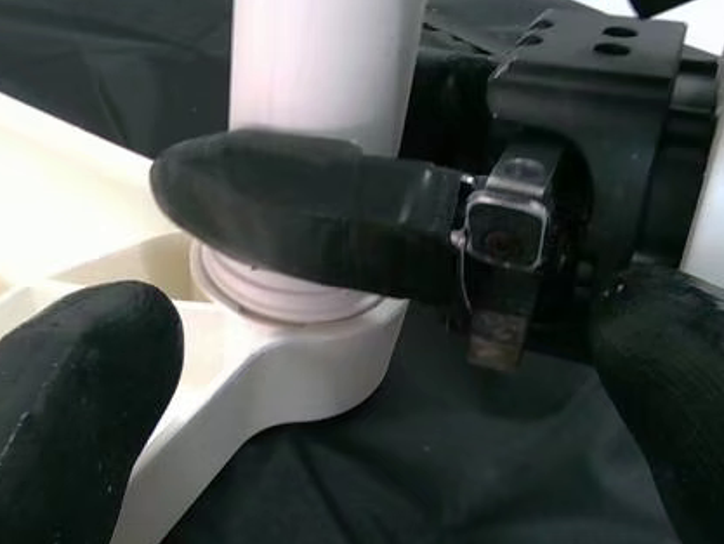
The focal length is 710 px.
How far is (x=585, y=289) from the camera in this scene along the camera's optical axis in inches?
4.39

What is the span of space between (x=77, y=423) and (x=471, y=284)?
2.34 inches

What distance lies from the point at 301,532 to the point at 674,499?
0.087 m

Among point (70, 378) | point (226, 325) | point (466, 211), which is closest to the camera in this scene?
point (70, 378)

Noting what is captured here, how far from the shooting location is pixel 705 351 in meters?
0.075

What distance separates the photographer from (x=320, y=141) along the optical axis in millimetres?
114

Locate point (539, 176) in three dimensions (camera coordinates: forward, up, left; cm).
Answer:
(10.0, 1.3, -2.5)

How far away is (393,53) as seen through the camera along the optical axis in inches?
4.64

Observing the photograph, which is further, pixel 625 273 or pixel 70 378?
pixel 625 273

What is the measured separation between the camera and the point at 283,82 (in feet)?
0.381

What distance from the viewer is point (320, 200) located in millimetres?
106

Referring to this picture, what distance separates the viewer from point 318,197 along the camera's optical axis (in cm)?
10.6

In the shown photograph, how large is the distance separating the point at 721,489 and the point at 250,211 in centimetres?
7.1

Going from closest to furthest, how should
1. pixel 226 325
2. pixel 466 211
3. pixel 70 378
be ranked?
pixel 70 378 < pixel 466 211 < pixel 226 325

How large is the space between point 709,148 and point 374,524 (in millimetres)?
99

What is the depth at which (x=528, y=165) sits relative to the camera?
0.102 m

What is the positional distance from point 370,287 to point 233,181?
27 millimetres

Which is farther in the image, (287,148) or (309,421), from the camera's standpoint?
(309,421)

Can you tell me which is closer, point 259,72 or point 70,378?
point 70,378

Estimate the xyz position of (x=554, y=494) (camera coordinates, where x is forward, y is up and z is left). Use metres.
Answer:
(0.162, -0.050, -0.043)

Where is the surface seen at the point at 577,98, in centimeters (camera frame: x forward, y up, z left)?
(10.5, 2.5, -3.2)

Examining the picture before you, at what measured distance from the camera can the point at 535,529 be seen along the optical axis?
0.507ft
